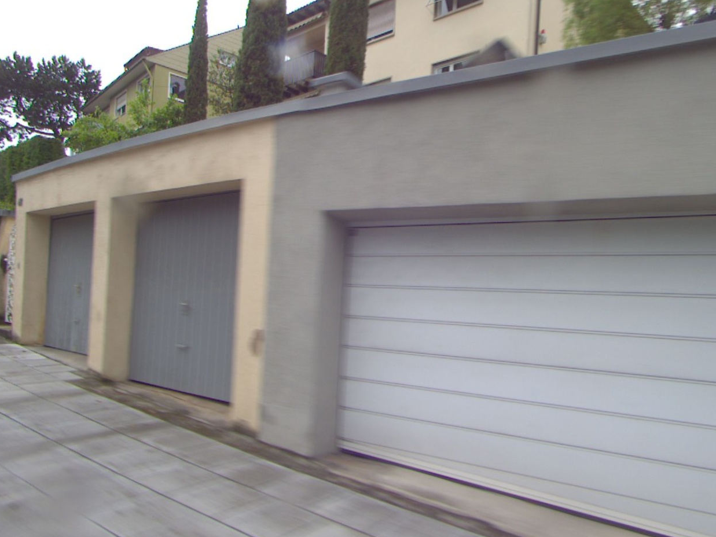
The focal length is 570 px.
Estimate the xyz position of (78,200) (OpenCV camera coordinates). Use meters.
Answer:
(-3.71, -0.85, 8.04)

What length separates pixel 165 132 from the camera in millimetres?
6380

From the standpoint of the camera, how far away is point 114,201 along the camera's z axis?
7353mm

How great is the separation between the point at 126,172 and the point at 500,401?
5202 mm

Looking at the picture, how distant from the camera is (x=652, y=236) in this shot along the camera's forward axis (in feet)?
12.2

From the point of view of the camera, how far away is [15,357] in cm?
835

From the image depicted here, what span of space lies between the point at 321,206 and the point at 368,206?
0.49m

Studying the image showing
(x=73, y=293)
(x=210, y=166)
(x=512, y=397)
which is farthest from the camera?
(x=73, y=293)

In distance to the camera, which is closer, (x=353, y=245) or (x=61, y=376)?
(x=353, y=245)

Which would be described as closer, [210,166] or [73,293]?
[210,166]

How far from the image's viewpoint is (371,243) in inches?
200

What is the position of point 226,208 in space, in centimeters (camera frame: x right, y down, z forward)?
(-140, -61, 632)

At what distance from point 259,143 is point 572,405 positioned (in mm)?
3568

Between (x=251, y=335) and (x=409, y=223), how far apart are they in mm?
1819

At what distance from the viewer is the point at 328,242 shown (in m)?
4.96

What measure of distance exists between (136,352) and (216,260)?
1.88m

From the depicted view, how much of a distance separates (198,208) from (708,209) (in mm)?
5124

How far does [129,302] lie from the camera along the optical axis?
7.43 meters

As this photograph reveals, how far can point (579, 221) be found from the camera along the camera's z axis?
3951mm

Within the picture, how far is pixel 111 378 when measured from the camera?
7266mm

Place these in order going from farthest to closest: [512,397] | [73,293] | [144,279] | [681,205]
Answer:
[73,293] > [144,279] > [512,397] > [681,205]

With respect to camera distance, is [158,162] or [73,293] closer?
[158,162]

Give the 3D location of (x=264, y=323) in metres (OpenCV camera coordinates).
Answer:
(-0.85, 0.49, 5.31)
